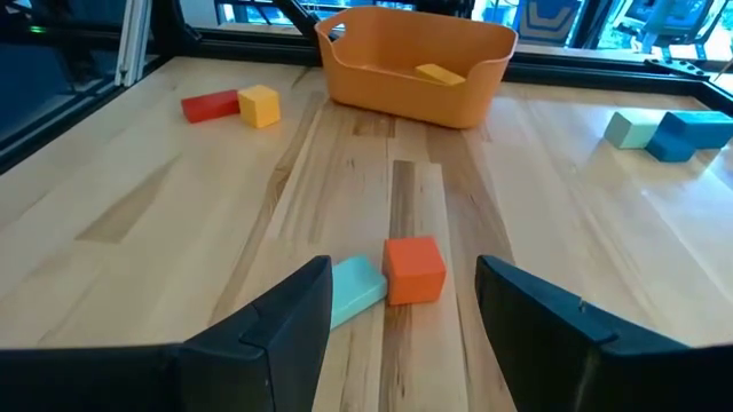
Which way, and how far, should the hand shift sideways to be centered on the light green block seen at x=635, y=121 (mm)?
Right by 251 mm.
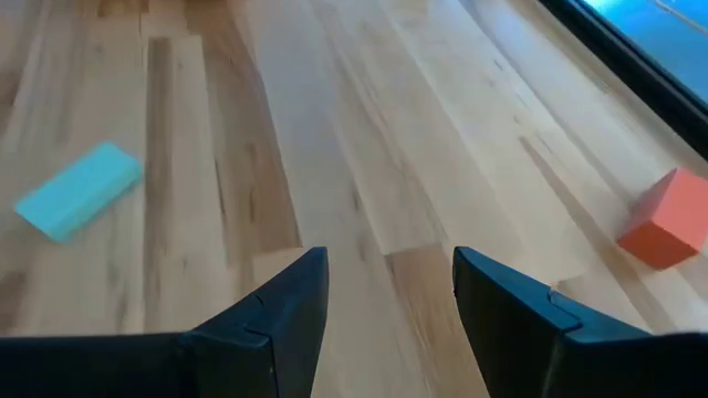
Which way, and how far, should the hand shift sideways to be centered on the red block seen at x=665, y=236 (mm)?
Right by 165 mm.
